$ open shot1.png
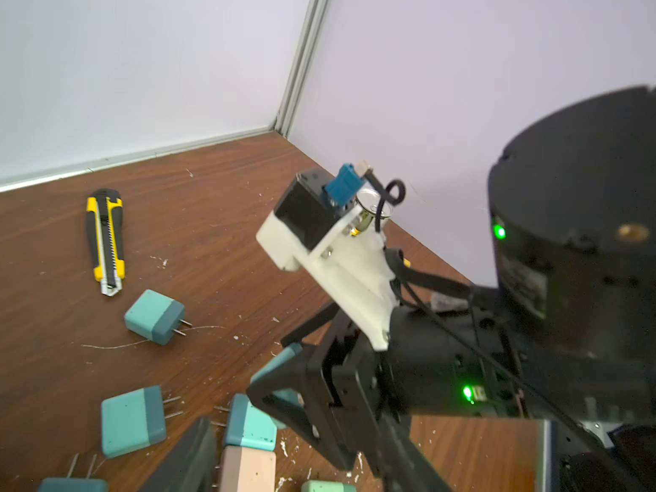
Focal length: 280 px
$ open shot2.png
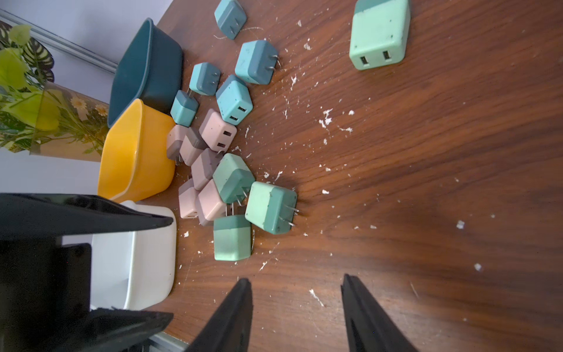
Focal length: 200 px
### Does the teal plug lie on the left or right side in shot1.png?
Left

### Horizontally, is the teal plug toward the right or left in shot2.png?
Right

